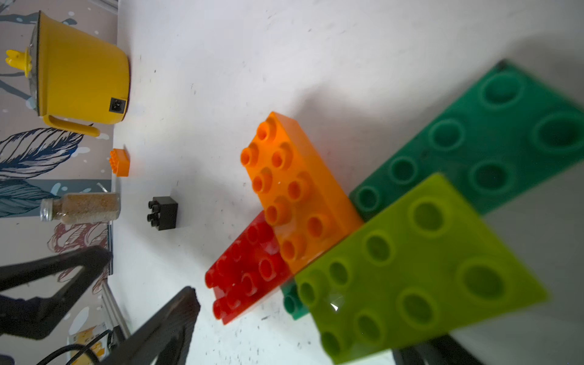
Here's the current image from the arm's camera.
- Guess how far pixel (276, 25) is from the lens. [cm] Roughly is fine. Leave out the unit.
= 15
- the camera and pixel (155, 98) less than 10 centimetres apart? Answer yes or no.
= no
- Estimate how far from the lens pixel (273, 252) is. [cm] Roughly is fine. Leave out the unit.
= 9
- Need depth of pixel (185, 74) from the camera. [cm] Roughly is fine. Leave out the unit.
= 25
- How far off is pixel (96, 155) from whoever took this picture in cm? Roughly is fine. Leave out the unit.
= 56
- Let me know the depth of pixel (226, 93). [cm] Roughly is fine. Leave out the unit.
= 19
- Let me check the distance from pixel (185, 74) to pixel (276, 25). [cm] Roughly is fine. Leave out the unit.
= 16
